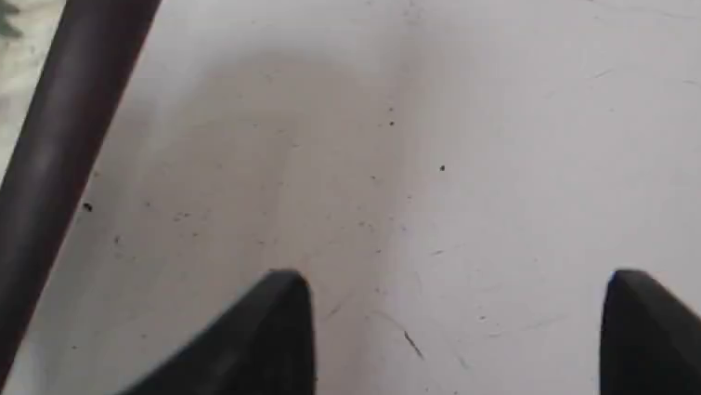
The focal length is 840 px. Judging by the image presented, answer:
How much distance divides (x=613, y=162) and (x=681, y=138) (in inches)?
0.85

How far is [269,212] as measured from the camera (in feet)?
0.978

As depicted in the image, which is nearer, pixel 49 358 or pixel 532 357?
pixel 532 357

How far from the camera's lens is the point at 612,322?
0.108 meters

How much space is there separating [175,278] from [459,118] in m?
0.114

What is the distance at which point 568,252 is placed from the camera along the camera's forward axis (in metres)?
0.251

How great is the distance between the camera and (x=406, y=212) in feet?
0.913

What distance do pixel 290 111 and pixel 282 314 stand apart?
20.7 centimetres

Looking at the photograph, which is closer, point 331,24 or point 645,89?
point 645,89

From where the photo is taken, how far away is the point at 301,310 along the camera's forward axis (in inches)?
4.36

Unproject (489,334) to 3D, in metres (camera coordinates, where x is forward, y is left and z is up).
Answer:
(0.255, -0.042, -0.041)

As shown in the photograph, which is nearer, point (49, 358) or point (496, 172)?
point (496, 172)

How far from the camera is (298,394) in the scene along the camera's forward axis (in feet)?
0.368

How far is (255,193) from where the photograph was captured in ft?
0.992

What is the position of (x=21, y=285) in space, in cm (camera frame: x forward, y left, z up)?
(15.9, 5.7, -1.5)

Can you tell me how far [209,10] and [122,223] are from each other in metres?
0.086

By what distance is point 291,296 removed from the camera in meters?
0.108

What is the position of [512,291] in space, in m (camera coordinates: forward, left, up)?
(0.255, -0.049, -0.029)

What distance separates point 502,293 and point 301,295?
15.6 cm

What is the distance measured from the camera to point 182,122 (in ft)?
1.057
